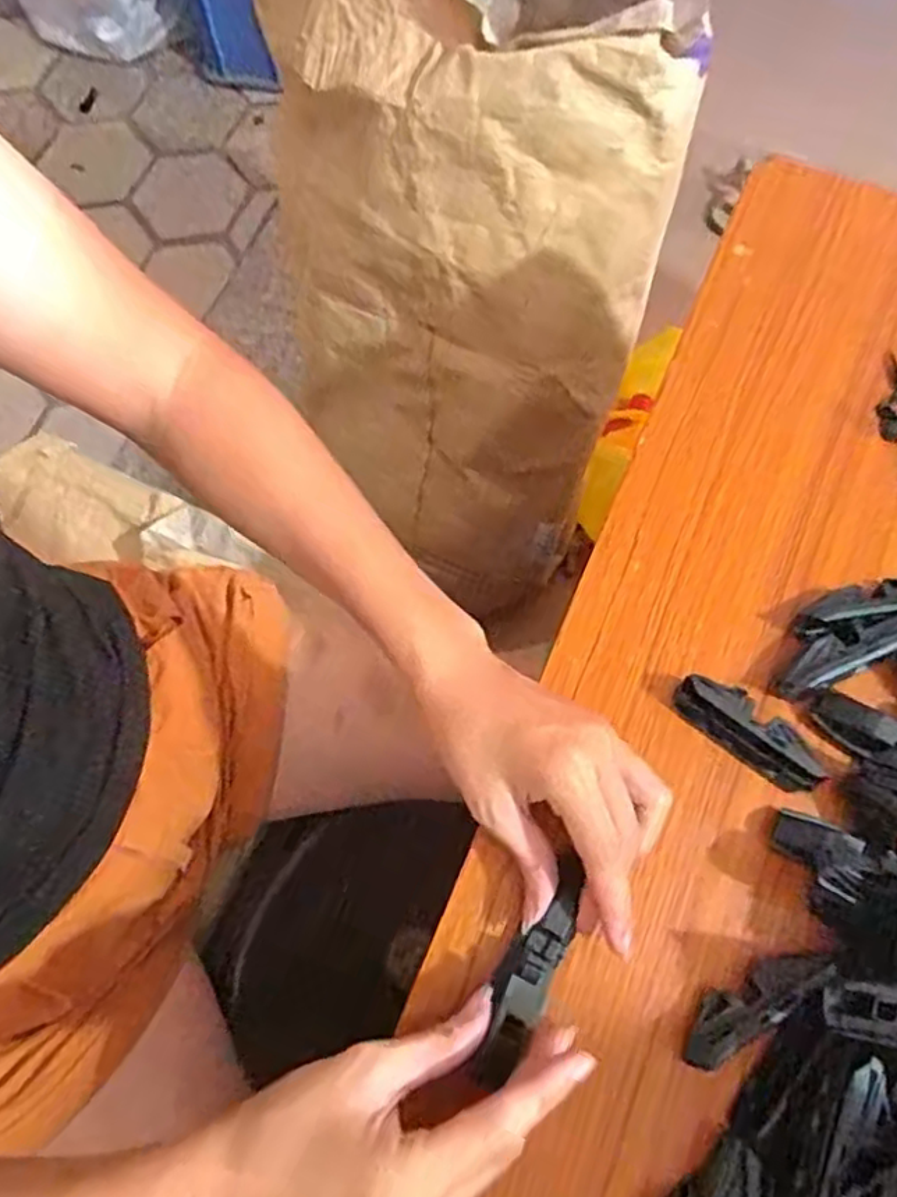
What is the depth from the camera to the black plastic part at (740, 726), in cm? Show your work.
Edge pixels: (680, 680), (821, 785)
True span parallel to the image plane: about 7.9 cm
Span in the image = sqrt((821 - 680)^2 + (785 - 680)^2) = 176 px
Focal length: about 780 px
Depth = focal length * true span / span in the image = 780 * 7.9 / 176 = 35.0 cm
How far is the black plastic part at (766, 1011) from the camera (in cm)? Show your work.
Edge pixels: (681, 1058), (830, 956)
True span parallel to the image plane: about 7.4 cm
Span in the image = sqrt((830 - 681)^2 + (1058 - 956)^2) = 181 px
Depth = focal length * true span / span in the image = 780 * 7.4 / 181 = 31.9 cm
